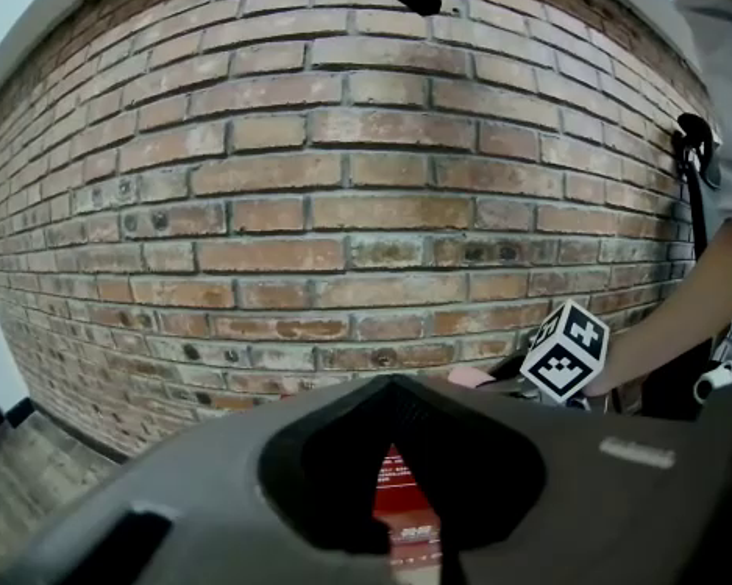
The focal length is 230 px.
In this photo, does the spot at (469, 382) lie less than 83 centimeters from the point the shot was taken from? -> yes
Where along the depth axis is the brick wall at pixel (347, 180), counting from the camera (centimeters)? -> approximately 29.9 centimeters
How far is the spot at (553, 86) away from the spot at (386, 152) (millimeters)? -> approximately 330 millimeters
